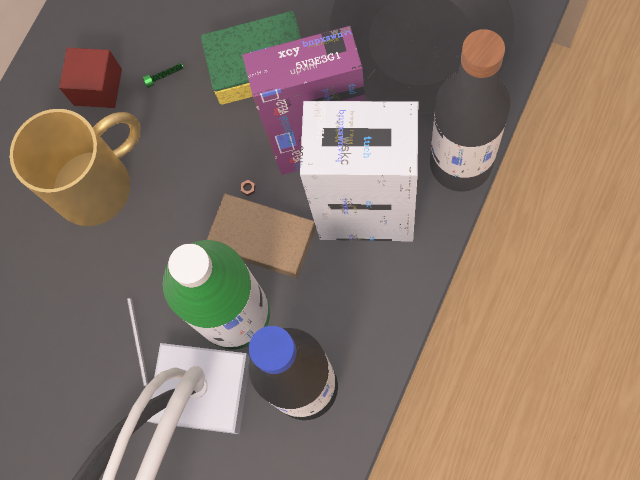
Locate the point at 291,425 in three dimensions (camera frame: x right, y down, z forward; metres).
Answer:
(-0.026, 0.167, 0.809)

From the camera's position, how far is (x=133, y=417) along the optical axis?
2.081ft

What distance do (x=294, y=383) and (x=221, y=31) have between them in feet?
1.288

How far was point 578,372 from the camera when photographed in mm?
1559

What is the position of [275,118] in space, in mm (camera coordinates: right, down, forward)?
(-37, -101, 748)

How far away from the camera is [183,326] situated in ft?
2.763

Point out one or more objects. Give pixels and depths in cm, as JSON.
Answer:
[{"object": "box", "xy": [263, 234], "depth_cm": 83.8}]

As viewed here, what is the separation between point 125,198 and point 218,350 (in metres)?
0.185

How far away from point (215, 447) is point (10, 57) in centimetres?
72.9

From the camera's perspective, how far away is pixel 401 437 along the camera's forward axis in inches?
61.17

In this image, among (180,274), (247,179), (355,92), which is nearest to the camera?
(180,274)

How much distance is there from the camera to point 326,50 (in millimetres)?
705

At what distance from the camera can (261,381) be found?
0.660 metres

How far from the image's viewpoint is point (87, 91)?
2.865ft

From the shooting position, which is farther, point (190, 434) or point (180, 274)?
point (190, 434)

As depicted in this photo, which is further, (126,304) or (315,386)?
(126,304)

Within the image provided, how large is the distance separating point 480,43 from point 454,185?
0.219m

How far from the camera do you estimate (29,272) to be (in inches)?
34.22
